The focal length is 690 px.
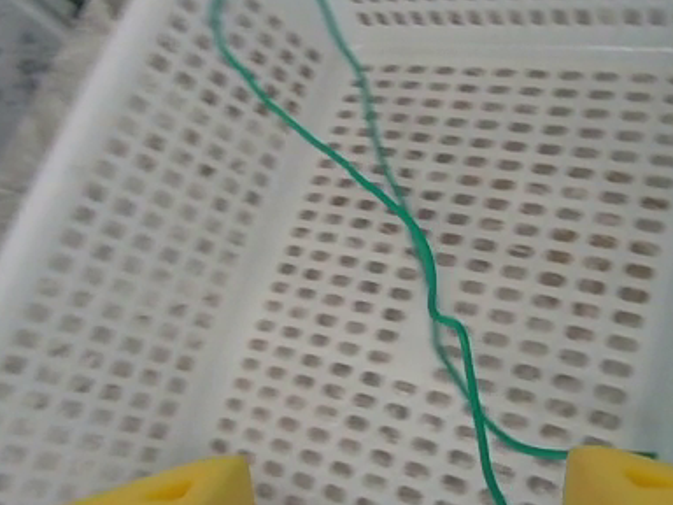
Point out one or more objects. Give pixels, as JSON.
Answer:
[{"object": "green cable", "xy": [432, 297]}]

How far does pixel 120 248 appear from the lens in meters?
0.296

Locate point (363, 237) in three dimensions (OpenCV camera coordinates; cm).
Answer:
(1.3, -0.7, 31.7)

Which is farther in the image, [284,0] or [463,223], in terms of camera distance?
[284,0]

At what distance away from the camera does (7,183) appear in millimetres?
487

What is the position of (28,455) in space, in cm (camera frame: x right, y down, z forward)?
(-11.8, 7.8, 27.8)

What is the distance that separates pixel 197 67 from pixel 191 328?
0.118 metres

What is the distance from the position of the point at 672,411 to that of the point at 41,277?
0.235 m

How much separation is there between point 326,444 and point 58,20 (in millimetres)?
459

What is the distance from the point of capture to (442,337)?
0.917 ft

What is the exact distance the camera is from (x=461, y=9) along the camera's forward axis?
31.2cm

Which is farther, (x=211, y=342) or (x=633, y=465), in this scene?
(x=211, y=342)

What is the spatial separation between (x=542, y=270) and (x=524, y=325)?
0.023m

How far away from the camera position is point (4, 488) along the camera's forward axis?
0.272 meters

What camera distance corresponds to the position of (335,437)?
0.287 metres

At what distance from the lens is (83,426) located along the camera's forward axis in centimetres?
29.1

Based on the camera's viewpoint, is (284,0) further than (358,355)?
Yes

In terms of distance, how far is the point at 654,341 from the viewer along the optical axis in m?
0.237
